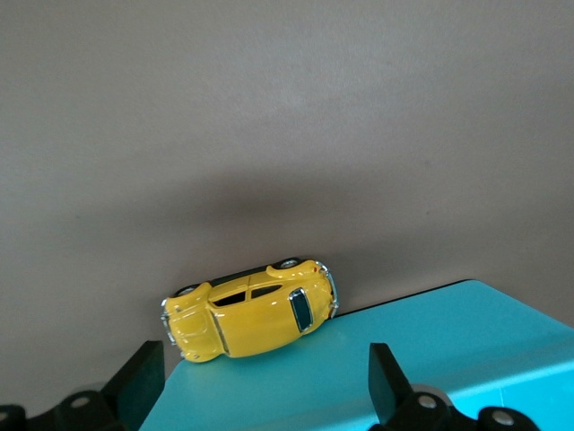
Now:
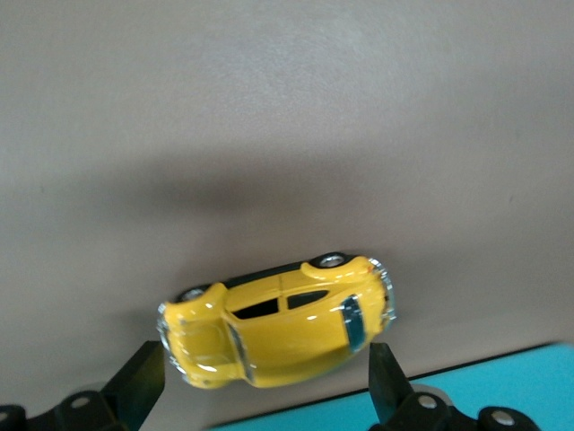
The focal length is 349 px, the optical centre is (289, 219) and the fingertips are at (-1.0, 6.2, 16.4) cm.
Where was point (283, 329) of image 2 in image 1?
[248, 313]
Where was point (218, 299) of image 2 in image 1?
[204, 293]
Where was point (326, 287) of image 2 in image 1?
[281, 283]
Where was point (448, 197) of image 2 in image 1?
[379, 213]
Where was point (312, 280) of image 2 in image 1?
[272, 278]
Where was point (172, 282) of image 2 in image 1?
[174, 280]
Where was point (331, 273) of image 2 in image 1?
[286, 272]
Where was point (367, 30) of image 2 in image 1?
[305, 96]
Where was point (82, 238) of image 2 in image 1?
[106, 251]
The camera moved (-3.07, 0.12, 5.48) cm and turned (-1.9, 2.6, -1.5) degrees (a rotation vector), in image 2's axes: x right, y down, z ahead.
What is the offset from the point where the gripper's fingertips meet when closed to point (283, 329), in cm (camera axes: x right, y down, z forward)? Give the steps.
Same point in image 1: (248, 313)
Lens distortion: small
Without the rotation = (248, 313) rotated by (1.9, -2.6, 1.5) degrees = (230, 300)
Disparity in x = 230 - 283 = -53 px
Pixels from centre = 230 - 289 = -59 px
Depth = (focal length * move right - pixels from centre * move ahead) / disparity = (349 * (-3.07) - (-59) * 5.48) / (-53) = (-1071.43 - (-323.32)) / (-53) = -748.11 / (-53) = 14.1 cm
Right of the camera = (x - centre x) * depth / focal length = (283 - 289) * 14.1 / 349 = -0.2 cm
Down from the camera = (y - centre y) * depth / focal length = (329 - 219) * 14.1 / 349 = 4.4 cm
Offset = (right, down, depth) - fingertips = (-0.2, 4.4, 14.1) - (-1.0, 6.2, 16.4) = (0.8, -1.8, -2.3) cm
Between the fingers? no
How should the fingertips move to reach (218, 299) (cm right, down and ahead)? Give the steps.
Same point in image 1: (204, 293)
Lens distortion: small
Without the rotation = (204, 293) rotated by (1.9, -2.6, 1.5) degrees = (186, 279)
Disparity in x = 186 - 218 = -32 px
Pixels from centre = 186 - 289 = -103 px
Depth = (focal length * move right - pixels from centre * move ahead) / disparity = (349 * (-3.07) - (-103) * 5.48) / (-32) = (-1071.43 - (-564.44)) / (-32) = -506.99 / (-32) = 15.8 cm
Right of the camera = (x - centre x) * depth / focal length = (218 - 289) * 15.8 / 349 = -3.2 cm
Down from the camera = (y - centre y) * depth / focal length = (299 - 219) * 15.8 / 349 = 3.6 cm
Offset = (right, down, depth) - fingertips = (-3.2, 3.6, 15.8) - (-1.0, 6.2, 16.4) = (-2.2, -2.6, -0.6) cm
Between the fingers? no
